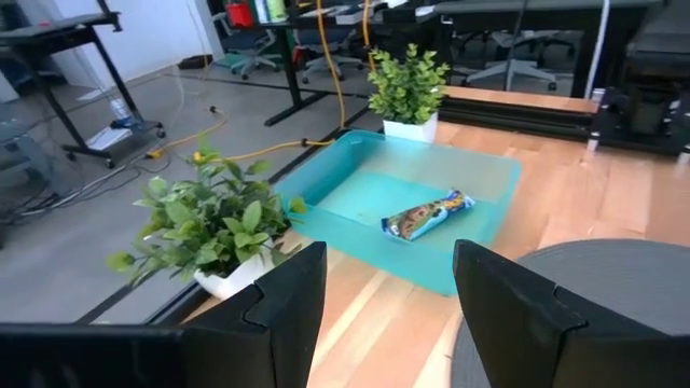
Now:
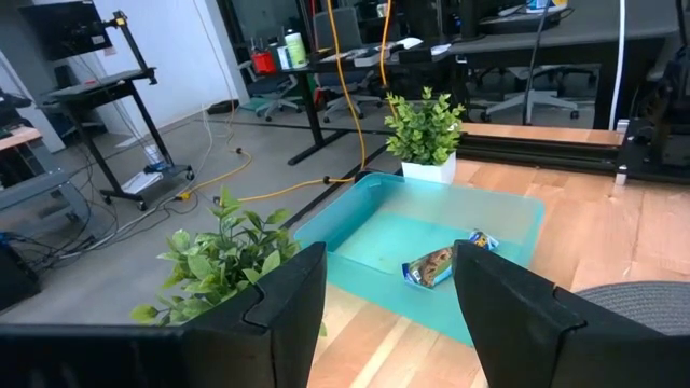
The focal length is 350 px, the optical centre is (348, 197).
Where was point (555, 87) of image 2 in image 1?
[536, 58]
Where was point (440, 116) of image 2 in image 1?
[424, 74]
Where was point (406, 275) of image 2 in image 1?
[385, 229]
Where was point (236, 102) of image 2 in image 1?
[210, 58]
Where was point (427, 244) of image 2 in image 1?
[406, 200]
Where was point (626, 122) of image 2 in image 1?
[602, 91]
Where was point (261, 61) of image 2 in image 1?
[237, 13]
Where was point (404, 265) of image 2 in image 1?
[384, 220]
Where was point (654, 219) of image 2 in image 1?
[620, 183]
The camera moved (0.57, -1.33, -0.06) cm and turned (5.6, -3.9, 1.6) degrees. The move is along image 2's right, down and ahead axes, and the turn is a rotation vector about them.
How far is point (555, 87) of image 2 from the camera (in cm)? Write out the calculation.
Match in image 1: (536, 58)
Lens distortion: small
Without the rotation = (536, 58) rotated by (-5.6, 3.9, -1.6) degrees = (557, 86)
Parallax in x = 557 - 555 = 2 px, too small to triangulate
Depth by eye ≈ 327.1 cm
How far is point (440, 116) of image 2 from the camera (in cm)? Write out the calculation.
Match in image 1: (424, 74)
Lens distortion: small
Without the rotation = (424, 74) rotated by (-5.6, 3.9, -1.6) degrees = (444, 107)
Parallax in y = 107 - 116 = -9 px, too small to triangulate
Depth by eye ≈ 51.0 cm
